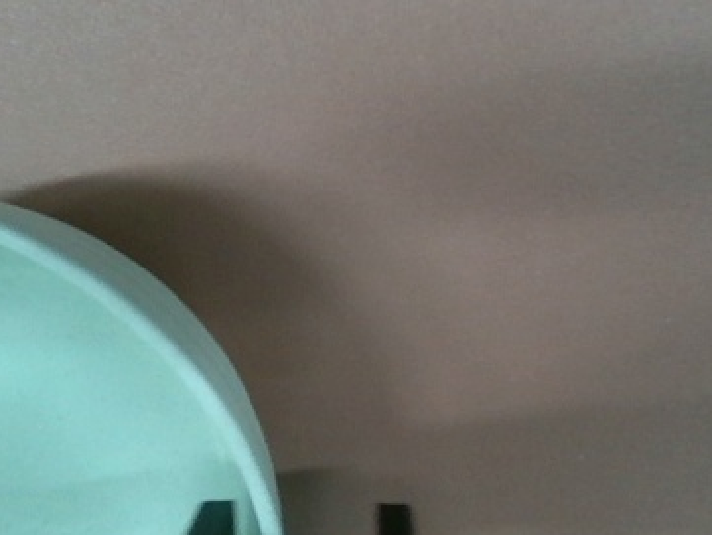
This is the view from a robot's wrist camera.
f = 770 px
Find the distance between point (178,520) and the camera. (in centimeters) about 18.3 centimeters
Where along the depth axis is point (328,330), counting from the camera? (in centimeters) about 17.6 centimeters
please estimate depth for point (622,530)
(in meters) about 0.186 meters
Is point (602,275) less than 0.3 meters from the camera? yep
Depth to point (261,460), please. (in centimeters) about 12.3 centimeters
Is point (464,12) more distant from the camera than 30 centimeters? nope
